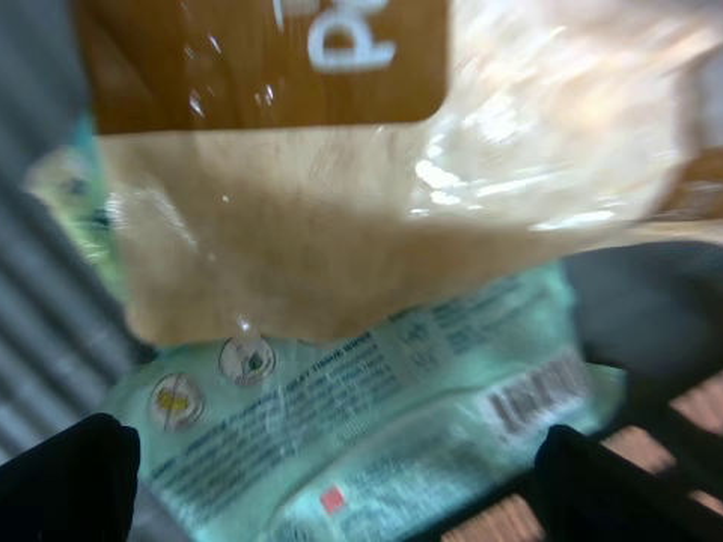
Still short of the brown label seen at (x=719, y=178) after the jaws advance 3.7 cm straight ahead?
No

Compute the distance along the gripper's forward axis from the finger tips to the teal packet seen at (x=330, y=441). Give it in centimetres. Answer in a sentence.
In the gripper's forward direction, the gap from the tips to the teal packet seen at (x=330, y=441) measures 1.7 cm.

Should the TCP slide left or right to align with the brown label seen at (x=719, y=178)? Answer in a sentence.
Relative to my fingers, the brown label seen at (x=719, y=178) is on my right.

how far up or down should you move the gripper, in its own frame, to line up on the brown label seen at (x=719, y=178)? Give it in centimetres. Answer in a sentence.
The tool-frame vertical offset from the gripper line to the brown label seen at (x=719, y=178) comes out to 4.9 cm up.

